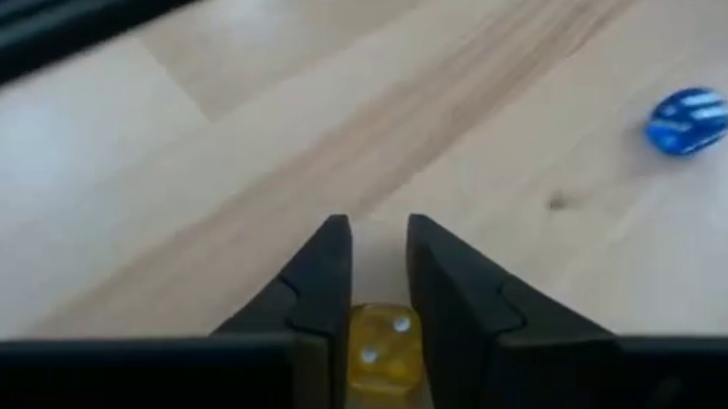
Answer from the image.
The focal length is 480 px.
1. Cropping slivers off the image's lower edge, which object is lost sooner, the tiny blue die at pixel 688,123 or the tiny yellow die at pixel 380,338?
the tiny yellow die
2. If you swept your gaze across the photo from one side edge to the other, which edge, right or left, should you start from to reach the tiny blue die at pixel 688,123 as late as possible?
left
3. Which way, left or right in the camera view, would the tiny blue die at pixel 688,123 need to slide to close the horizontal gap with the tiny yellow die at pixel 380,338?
left
